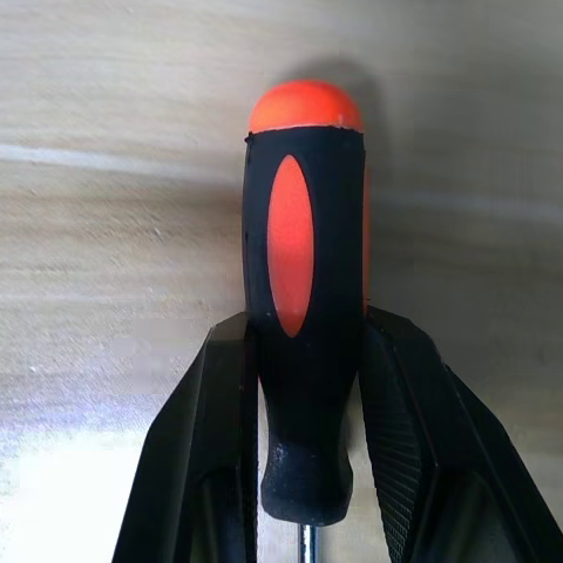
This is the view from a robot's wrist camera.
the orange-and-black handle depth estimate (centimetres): 8.4
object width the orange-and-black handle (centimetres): 2.3
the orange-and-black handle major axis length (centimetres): 8.8
